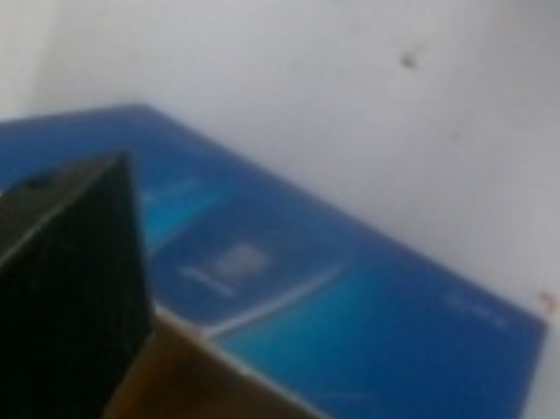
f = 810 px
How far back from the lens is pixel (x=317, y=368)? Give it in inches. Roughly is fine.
11 in.
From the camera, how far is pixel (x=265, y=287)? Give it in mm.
314 mm.
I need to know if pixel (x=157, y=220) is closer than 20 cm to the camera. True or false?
False.
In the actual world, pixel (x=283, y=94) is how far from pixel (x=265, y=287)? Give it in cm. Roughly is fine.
13 cm.
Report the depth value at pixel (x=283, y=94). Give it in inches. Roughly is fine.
16 in.
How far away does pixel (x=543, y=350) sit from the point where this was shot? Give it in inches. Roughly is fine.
15 in.
